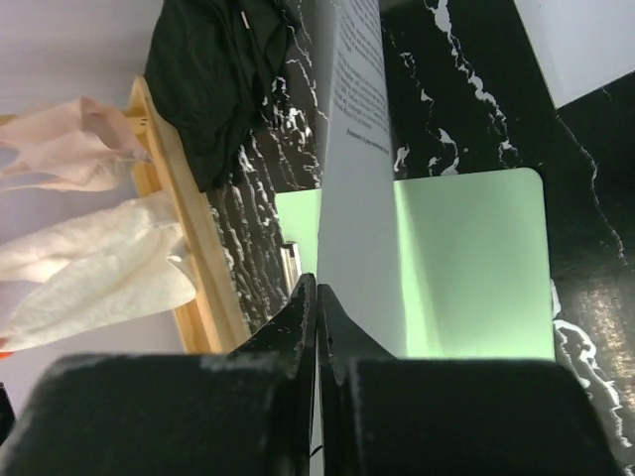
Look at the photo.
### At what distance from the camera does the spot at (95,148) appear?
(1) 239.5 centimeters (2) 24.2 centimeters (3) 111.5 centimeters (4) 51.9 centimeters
4

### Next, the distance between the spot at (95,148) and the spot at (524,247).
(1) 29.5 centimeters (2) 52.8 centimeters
2

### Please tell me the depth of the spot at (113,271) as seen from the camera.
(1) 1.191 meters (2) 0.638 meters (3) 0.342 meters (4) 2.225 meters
2

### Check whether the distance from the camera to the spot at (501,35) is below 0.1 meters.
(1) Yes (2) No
2

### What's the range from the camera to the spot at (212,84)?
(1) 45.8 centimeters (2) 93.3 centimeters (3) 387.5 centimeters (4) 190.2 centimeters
1

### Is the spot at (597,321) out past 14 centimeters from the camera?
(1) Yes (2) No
1

